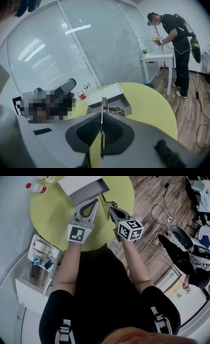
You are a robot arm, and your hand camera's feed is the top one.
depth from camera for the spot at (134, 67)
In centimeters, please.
Around 103.1 cm.
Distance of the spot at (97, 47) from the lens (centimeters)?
Around 66.7 cm.
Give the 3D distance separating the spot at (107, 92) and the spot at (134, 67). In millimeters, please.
Around 927 mm.
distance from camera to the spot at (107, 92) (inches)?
Around 15.8 in.
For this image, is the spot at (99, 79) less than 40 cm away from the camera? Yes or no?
No.
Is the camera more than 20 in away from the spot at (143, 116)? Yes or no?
No.
